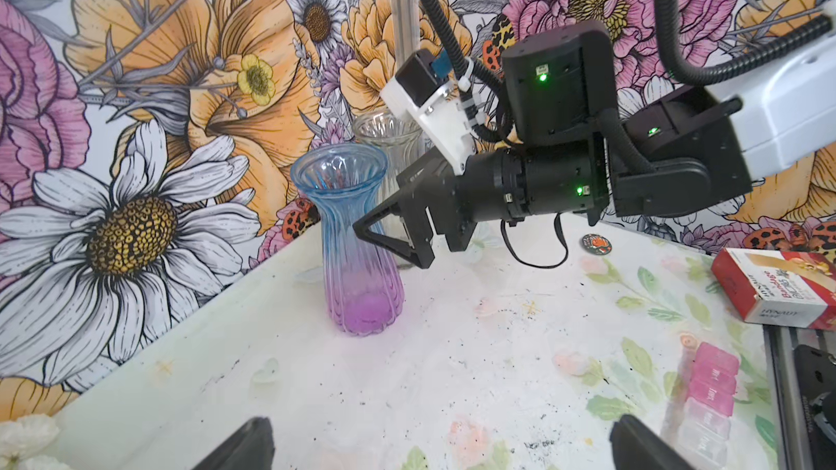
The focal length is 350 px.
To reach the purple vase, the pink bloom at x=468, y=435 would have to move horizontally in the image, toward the left.
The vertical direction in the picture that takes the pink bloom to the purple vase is up.
